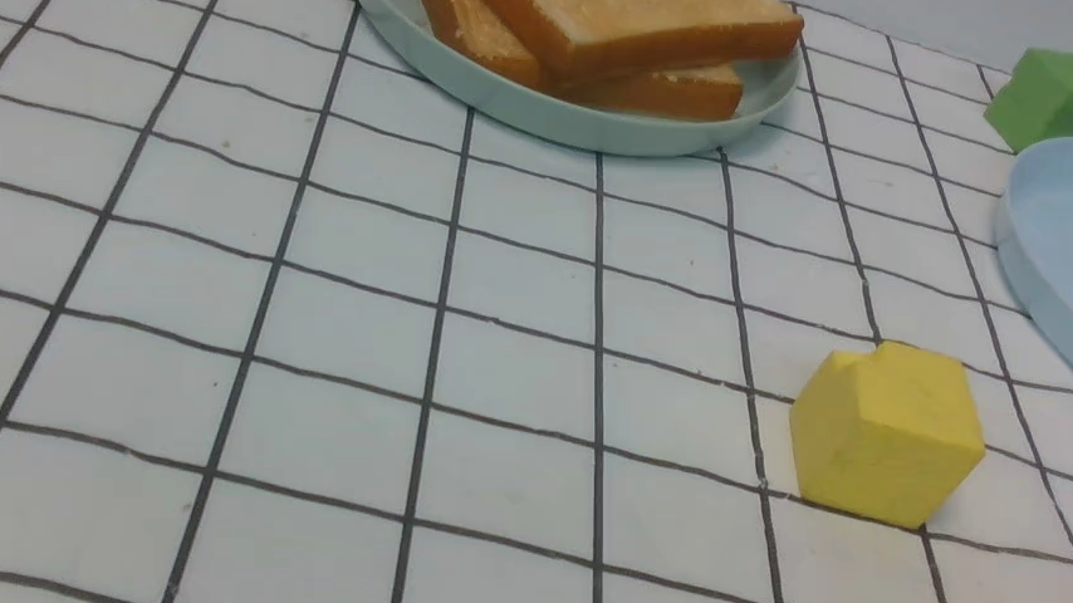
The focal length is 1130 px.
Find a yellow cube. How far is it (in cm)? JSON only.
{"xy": [886, 432], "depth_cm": 29.6}
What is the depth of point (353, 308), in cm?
32.3
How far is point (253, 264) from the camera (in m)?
0.32
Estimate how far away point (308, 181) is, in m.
0.36
